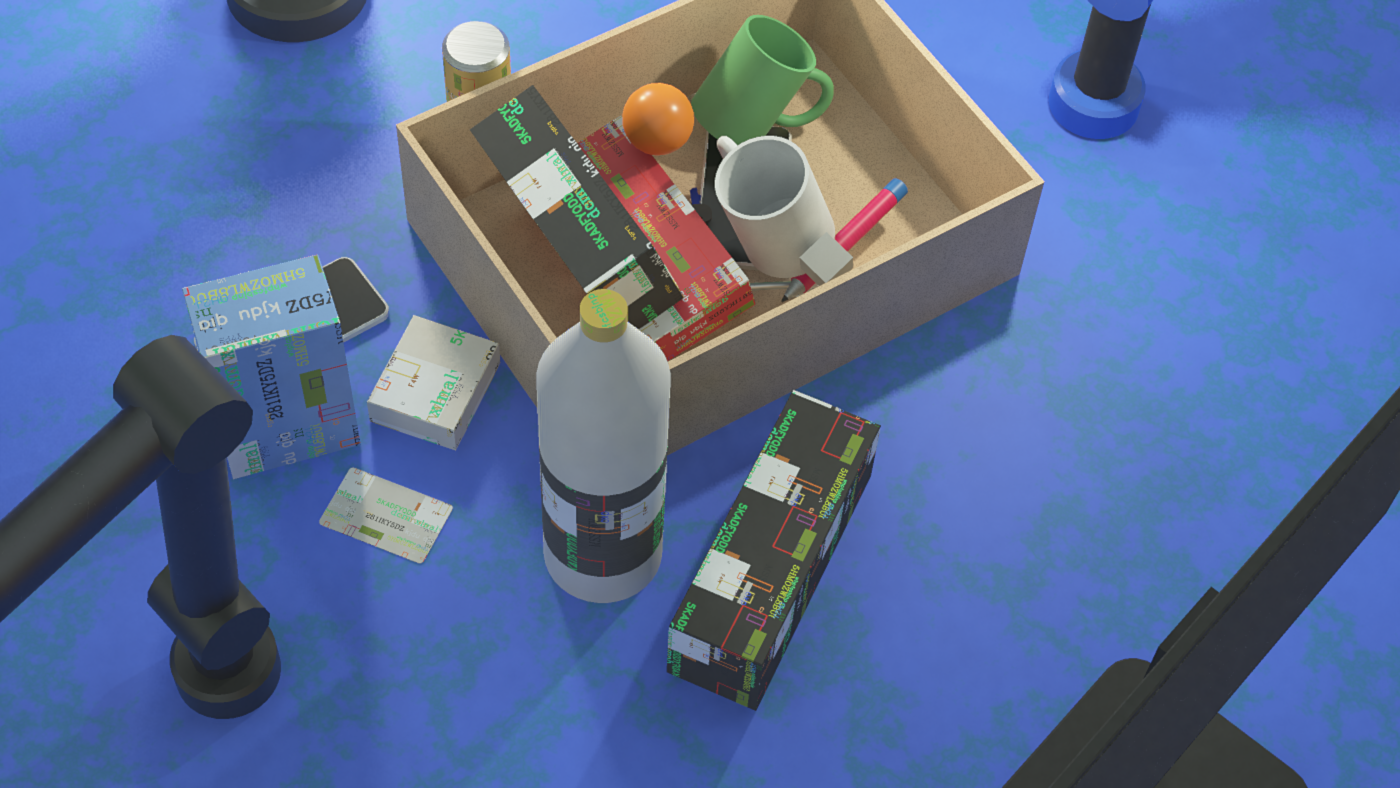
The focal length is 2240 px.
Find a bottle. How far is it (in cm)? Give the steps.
Location: (603, 453)
Endpoints: (539, 446), (667, 446)
Size in pixels = 667 − 539 = 128 px
Real size ≈ 8.5 cm
Distance = focal length × real size / size in pixels = 2240 × 8.5 / 128 = 148.8 cm
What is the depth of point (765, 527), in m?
1.594
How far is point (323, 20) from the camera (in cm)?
190.6
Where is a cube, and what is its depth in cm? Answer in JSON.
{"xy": [826, 260], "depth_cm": 171.5}
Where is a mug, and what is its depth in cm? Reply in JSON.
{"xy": [759, 82], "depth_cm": 179.3}
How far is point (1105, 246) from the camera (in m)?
1.836
